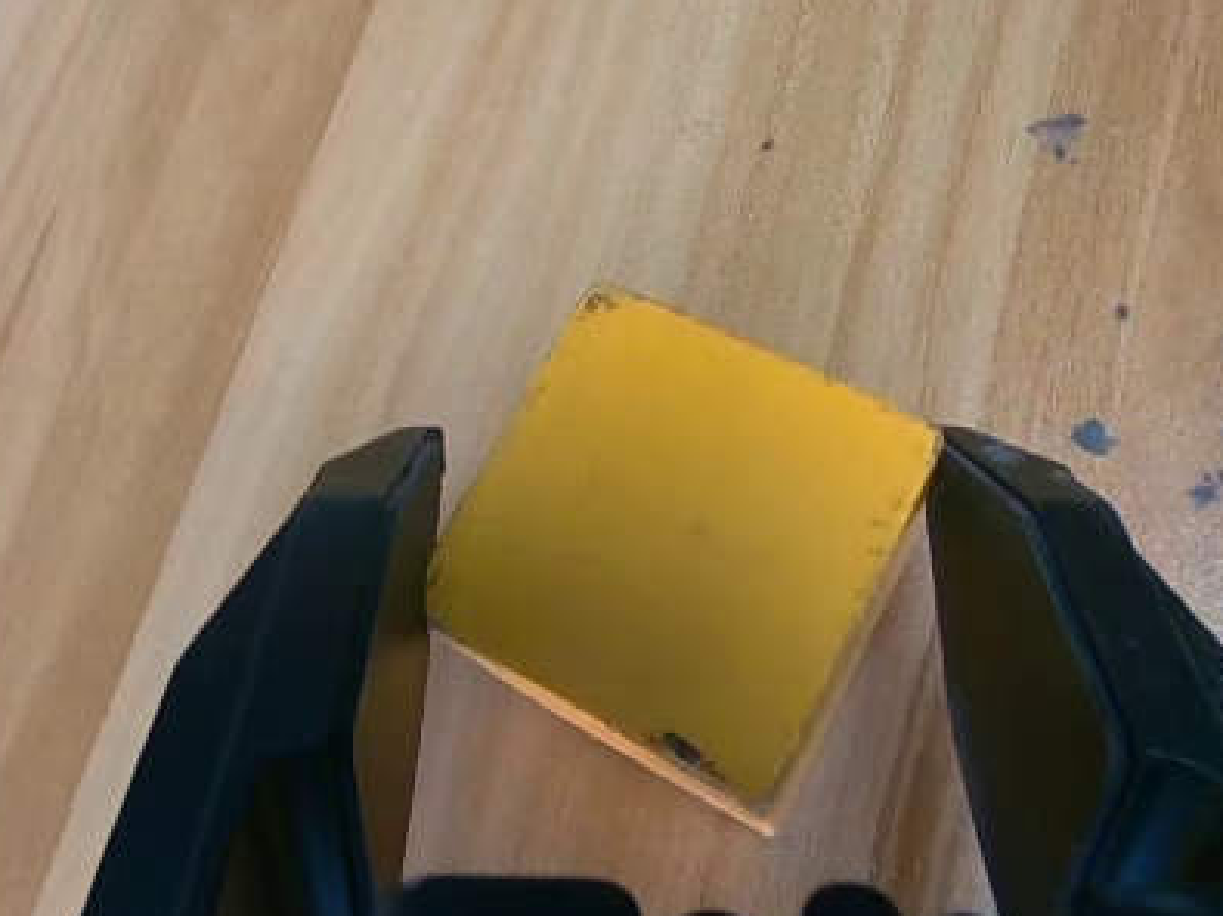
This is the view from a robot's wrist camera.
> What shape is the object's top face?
Roughly square
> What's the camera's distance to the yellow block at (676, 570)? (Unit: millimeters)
115mm
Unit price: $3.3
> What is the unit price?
$3.3
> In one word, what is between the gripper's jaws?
Block
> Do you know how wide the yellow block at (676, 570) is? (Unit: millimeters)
41mm
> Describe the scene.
A yellow, square-topped block with worn edges sits between two dark gripper jaws. Beneath it is a light wooden surface with visible grain and a few dark bluish spots on the right.
